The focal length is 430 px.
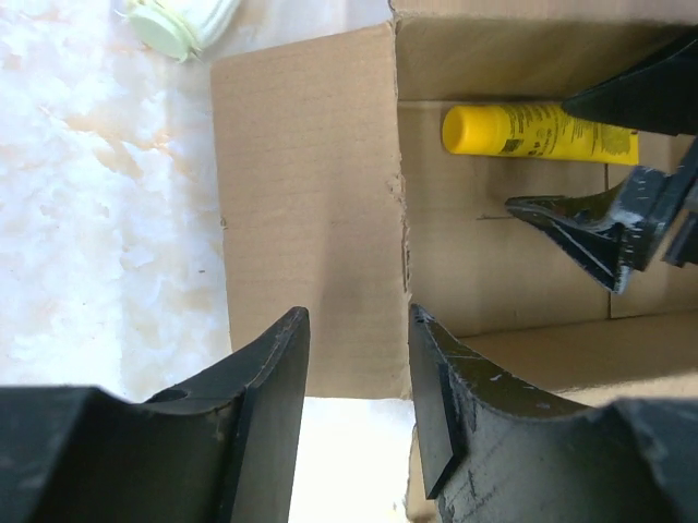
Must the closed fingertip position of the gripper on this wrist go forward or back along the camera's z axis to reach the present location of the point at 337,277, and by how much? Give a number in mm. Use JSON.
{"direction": "forward", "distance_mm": 26}

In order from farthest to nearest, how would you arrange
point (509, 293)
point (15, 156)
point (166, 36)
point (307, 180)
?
point (509, 293)
point (15, 156)
point (166, 36)
point (307, 180)

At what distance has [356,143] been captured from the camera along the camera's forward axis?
0.559 feet

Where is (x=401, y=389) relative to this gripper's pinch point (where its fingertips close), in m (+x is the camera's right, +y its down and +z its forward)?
(0.018, 0.032, 0.023)

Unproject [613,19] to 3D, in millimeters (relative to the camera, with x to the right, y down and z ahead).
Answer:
(111, -105, 181)

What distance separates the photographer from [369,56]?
0.550ft

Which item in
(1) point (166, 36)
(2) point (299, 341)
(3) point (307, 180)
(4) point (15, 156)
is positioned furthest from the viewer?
(4) point (15, 156)

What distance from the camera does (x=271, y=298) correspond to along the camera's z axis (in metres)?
0.181

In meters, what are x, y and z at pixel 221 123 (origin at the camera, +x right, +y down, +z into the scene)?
(-0.056, -0.059, 0.180)

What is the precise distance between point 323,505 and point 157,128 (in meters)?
0.261

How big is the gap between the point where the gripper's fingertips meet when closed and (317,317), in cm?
3.3

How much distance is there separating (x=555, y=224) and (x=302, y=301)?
13.5cm

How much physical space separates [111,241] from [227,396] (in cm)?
21.5

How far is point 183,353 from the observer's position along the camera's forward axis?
259mm

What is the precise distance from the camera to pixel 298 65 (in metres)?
0.173

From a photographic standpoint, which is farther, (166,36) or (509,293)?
(509,293)

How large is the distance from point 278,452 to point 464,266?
21.5cm

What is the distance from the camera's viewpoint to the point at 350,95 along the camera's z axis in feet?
0.557

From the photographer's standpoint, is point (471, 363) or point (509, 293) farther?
point (509, 293)

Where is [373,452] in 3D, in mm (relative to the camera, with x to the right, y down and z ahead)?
(13, 128, 286)

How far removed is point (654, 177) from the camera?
0.487ft

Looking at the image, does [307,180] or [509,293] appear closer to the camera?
[307,180]

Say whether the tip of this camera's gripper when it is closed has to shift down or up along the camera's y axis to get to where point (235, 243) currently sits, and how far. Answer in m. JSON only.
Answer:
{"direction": "up", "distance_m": 0.027}

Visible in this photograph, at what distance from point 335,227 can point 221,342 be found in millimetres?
133

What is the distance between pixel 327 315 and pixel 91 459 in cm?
14.0

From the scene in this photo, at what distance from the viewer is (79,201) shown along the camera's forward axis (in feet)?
0.798

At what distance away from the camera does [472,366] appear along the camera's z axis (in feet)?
0.299
